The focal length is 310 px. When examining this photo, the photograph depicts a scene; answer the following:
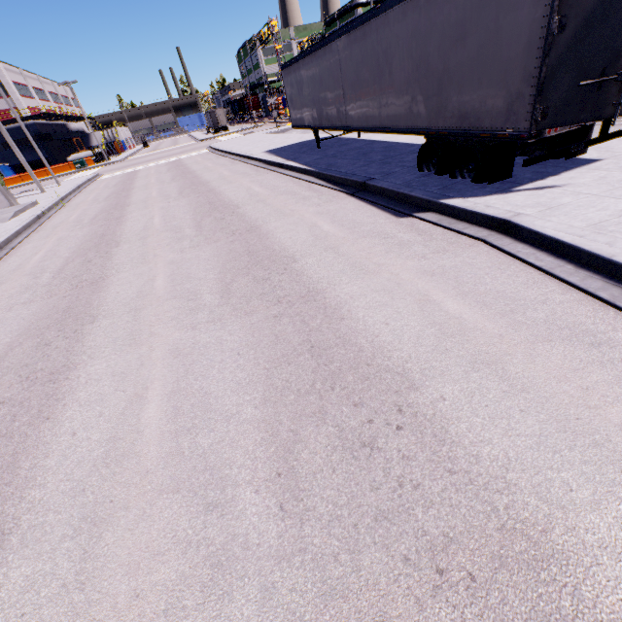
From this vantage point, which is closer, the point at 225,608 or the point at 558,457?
the point at 225,608

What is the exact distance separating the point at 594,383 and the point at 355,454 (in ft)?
7.08

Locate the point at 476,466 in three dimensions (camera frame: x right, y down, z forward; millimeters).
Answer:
(1241, 1161, 2330)

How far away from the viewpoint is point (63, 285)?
7.32m

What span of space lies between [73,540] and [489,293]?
16.0ft

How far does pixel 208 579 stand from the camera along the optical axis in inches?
81.8

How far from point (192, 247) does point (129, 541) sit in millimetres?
6516

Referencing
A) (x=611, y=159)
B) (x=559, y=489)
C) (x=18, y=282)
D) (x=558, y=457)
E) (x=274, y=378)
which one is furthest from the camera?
(x=18, y=282)

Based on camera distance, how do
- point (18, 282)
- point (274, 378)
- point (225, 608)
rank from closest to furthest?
point (225, 608), point (274, 378), point (18, 282)

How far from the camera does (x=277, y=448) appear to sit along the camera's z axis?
2.77 m

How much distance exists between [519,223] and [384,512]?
15.3 ft

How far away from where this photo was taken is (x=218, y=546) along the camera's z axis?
223 cm

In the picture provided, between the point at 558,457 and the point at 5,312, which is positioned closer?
the point at 558,457

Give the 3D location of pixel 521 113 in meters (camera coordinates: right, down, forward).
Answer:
(3.60, -3.38, 5.32)

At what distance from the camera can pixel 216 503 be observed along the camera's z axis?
248 centimetres

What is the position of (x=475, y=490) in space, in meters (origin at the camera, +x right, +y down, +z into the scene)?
(1.16, 1.27, 2.20)

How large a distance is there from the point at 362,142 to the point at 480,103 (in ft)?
30.4

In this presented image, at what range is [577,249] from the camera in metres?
3.98

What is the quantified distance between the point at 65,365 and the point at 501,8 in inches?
346

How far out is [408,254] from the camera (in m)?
5.27

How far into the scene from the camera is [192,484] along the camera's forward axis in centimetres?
265

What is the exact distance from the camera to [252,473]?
2625mm

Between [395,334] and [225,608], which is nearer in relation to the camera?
[225,608]
